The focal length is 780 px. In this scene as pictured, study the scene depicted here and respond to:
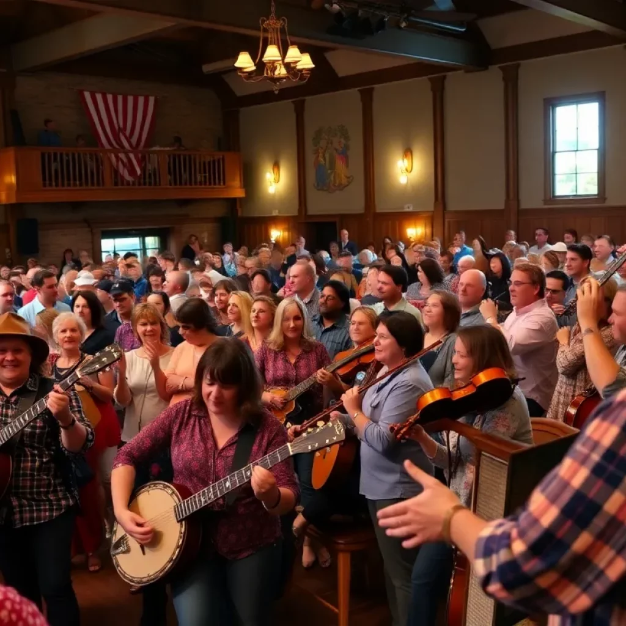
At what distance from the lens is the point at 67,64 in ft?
53.1

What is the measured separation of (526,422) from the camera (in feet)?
8.46

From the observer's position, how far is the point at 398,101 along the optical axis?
16062mm

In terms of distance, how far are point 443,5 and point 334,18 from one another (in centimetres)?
180

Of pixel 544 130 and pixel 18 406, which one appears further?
pixel 544 130

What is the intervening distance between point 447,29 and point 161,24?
188 inches

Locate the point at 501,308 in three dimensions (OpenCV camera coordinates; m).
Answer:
(1.59, -0.04, 6.54)

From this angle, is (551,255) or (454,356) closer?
(454,356)

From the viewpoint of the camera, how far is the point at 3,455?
2.95 m

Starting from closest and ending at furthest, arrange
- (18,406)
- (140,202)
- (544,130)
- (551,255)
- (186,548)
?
1. (186,548)
2. (18,406)
3. (551,255)
4. (544,130)
5. (140,202)

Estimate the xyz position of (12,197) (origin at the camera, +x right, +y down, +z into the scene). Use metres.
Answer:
(-5.70, -2.20, 14.72)

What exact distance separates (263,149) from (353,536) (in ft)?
53.5

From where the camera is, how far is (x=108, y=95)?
16531mm

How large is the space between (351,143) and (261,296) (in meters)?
12.7

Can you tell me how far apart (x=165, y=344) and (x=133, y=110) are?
13.7m

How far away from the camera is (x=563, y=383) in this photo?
12.6 feet

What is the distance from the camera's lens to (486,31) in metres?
14.3

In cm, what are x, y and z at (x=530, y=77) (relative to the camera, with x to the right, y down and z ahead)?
(397, -429, 1412)

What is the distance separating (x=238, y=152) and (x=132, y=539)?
53.6 feet

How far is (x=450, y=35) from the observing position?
1385cm

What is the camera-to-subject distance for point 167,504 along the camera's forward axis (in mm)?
2568

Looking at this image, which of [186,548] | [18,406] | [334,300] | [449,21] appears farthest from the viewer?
[449,21]

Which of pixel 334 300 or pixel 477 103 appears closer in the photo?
pixel 334 300
